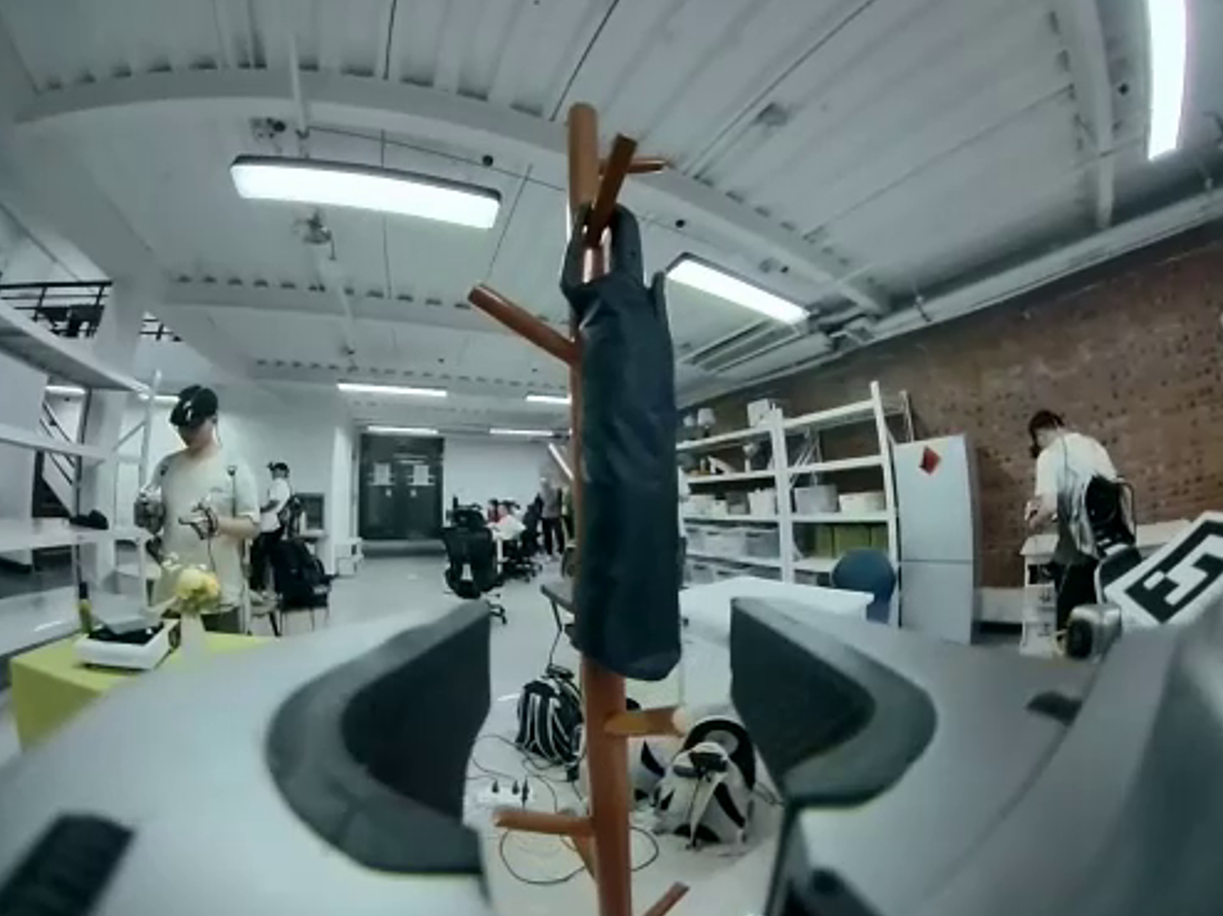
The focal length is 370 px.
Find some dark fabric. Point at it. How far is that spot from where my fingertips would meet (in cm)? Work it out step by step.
Where the fingertips would meet: at (632, 594), depth ≈ 11.0 cm
Dark fabric: at (625, 622), depth ≈ 17.6 cm
Ahead = object depth - fingertip depth = 17.6 - 11.0 = 6.6 cm
Right of the fingertips ≈ 0.1 cm
Down from the fingertips ≈ 4.8 cm
Distance = √(ahead² + right² + down²) = √(6.6² + 0.1² + 4.8²) = 8.2 cm
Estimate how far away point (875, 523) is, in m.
2.51
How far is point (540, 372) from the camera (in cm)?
451.1
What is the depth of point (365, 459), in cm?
499.3
